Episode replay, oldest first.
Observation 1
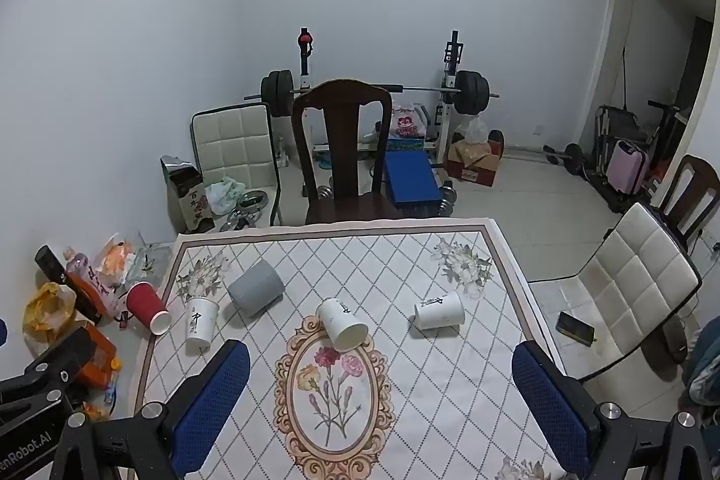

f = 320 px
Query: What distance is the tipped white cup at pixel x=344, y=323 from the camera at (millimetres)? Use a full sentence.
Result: The estimated depth of the tipped white cup at pixel x=344, y=323 from the camera is 559 mm.
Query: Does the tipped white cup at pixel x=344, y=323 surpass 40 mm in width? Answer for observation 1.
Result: yes
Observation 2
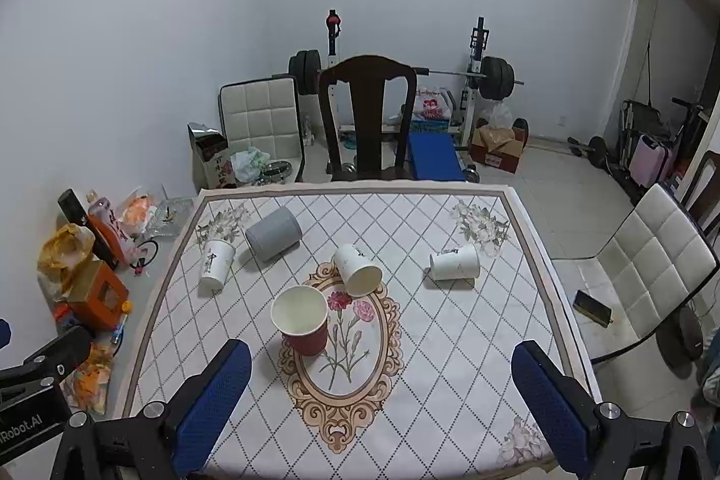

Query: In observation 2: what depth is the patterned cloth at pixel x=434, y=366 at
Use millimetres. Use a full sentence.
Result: The camera is separated from the patterned cloth at pixel x=434, y=366 by 511 mm.
